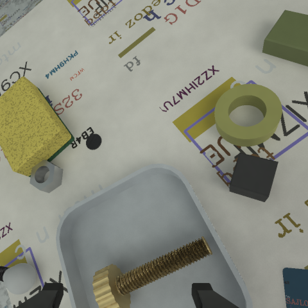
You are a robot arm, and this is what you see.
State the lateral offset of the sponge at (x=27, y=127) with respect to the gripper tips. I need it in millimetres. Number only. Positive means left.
120
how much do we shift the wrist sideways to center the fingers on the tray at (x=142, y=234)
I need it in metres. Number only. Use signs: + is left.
-0.014
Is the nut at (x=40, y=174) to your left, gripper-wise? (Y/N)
Y
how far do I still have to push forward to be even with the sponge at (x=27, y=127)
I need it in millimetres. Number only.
190
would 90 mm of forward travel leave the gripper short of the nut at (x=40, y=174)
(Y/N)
Y
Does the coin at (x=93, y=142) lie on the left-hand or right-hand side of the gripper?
left
